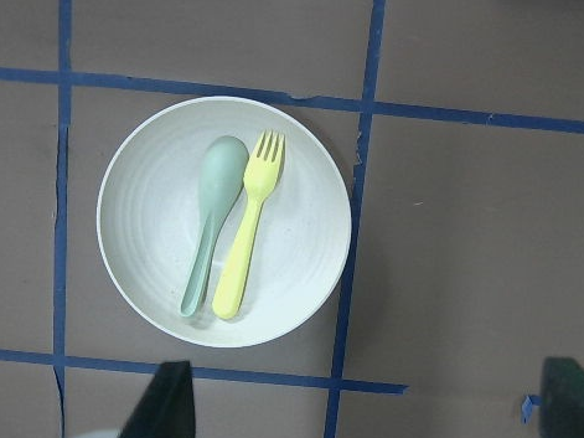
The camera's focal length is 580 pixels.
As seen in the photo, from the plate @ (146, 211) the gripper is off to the right.
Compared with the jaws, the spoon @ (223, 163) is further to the left in the image.
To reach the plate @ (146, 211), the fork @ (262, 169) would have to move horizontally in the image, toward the left.
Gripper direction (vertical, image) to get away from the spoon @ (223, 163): down.
